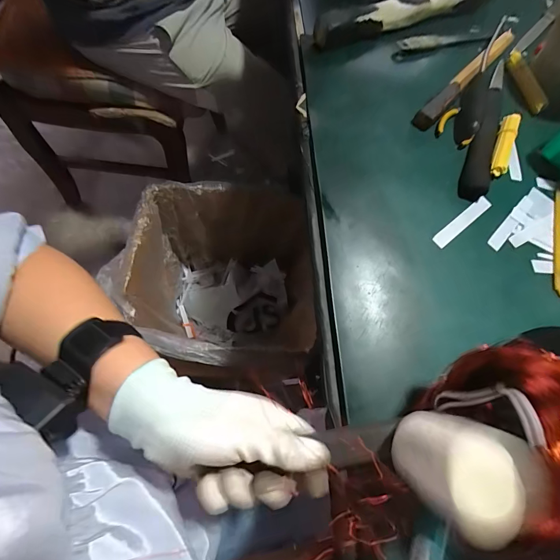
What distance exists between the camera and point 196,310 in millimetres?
944

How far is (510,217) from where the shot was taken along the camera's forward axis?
389 millimetres

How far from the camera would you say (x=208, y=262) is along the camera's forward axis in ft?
3.25

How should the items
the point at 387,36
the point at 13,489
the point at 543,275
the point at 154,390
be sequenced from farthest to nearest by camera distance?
the point at 387,36, the point at 543,275, the point at 154,390, the point at 13,489

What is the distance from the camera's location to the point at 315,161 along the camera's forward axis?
39.0cm

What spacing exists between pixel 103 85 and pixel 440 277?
731 millimetres

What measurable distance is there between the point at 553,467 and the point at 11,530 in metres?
0.28

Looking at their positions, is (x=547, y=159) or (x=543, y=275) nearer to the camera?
(x=543, y=275)

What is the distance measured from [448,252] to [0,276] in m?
0.42

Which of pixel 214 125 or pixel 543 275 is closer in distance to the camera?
pixel 543 275

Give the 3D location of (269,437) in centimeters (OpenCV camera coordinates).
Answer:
(-0.7, 11.0, 23.3)

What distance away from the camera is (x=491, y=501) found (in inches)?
6.86

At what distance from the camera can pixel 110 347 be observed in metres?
0.26

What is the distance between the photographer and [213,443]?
0.22 m

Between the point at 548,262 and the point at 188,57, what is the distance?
0.66 metres

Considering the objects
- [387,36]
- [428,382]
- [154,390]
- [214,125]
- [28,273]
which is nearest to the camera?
[154,390]

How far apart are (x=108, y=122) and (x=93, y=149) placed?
5.83 inches

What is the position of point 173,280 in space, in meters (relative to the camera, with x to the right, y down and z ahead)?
(-0.275, 0.001, 0.859)

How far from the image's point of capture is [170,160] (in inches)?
35.17

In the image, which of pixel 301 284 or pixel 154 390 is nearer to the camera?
pixel 154 390

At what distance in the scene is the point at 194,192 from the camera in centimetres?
70.4

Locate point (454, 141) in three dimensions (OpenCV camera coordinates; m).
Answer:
(0.224, -0.178, 0.422)

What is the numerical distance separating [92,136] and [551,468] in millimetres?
982
